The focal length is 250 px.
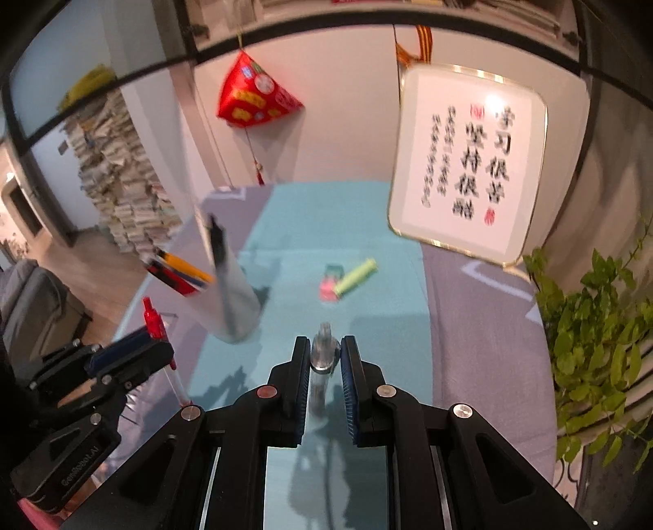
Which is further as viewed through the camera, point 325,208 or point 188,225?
point 188,225

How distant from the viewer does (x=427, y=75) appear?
217 mm

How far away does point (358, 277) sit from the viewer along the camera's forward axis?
28.6 cm

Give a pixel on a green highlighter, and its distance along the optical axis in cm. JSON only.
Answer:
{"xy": [355, 277], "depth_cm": 28.3}

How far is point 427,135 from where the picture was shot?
25.7 centimetres

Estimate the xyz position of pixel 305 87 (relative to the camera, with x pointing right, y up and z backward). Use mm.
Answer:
(-45, 449, -463)

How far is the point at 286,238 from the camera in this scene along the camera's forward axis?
361 mm

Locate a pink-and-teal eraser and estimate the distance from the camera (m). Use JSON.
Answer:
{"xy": [328, 286], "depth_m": 0.283}

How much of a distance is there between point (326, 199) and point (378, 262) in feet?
0.55

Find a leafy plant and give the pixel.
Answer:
(591,326)

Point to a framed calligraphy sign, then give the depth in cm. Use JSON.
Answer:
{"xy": [469, 162], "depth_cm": 24.5}

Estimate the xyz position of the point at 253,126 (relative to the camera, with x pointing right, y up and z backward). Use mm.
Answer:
(-190, 409, -568)

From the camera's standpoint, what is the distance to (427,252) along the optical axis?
306 mm

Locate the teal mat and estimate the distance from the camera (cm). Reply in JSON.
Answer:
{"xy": [326, 228], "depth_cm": 36.2}

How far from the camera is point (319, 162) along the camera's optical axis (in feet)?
2.06

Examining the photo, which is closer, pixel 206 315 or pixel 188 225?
pixel 206 315

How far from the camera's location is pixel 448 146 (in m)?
0.25

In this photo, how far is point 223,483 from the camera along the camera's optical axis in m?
0.04

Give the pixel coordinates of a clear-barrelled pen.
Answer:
[322, 367]

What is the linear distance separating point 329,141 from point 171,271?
52.8 centimetres

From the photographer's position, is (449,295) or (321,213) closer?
(449,295)

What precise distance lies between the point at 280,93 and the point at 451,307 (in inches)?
20.97

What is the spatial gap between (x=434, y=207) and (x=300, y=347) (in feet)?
0.88
